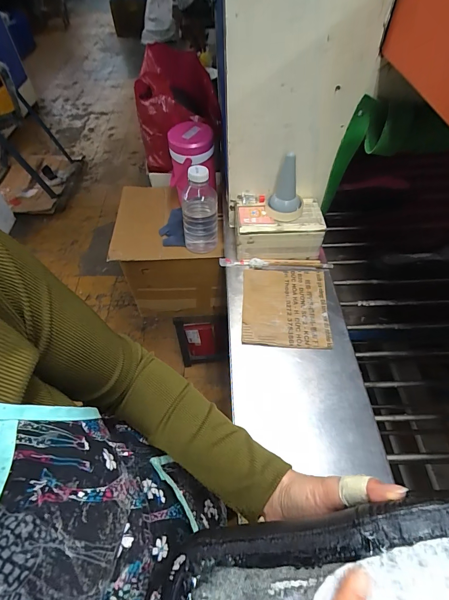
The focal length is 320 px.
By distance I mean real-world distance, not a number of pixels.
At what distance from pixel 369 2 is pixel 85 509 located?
2.463ft

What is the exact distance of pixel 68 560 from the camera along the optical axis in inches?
6.99

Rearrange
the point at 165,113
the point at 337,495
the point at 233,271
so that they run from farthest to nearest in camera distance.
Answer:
the point at 165,113, the point at 233,271, the point at 337,495

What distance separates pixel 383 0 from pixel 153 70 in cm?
66.6

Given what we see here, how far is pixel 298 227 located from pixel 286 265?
0.094 meters

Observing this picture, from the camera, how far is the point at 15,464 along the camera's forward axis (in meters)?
0.166

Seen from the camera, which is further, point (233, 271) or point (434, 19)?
point (233, 271)

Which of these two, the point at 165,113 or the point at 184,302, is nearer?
the point at 165,113

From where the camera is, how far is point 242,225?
70.0 centimetres

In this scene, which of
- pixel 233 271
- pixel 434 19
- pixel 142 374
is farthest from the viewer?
pixel 233 271

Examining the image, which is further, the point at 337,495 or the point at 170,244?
the point at 170,244

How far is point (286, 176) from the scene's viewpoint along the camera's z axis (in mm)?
684

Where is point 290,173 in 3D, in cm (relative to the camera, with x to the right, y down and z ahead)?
(14.0, -26.8, 67.4)

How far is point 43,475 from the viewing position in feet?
0.579

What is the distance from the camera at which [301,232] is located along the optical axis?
69.6 centimetres

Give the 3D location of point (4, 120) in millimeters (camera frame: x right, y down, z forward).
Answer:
(-1305, -1060, 1881)

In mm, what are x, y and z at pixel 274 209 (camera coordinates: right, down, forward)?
(113, -204, 718)

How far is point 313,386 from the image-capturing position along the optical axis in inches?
22.40

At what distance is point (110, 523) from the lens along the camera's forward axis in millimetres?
191

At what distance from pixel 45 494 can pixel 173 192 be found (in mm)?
1010

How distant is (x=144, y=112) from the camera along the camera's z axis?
950 mm

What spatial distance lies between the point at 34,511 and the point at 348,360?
538 millimetres

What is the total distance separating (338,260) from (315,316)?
26.0 cm
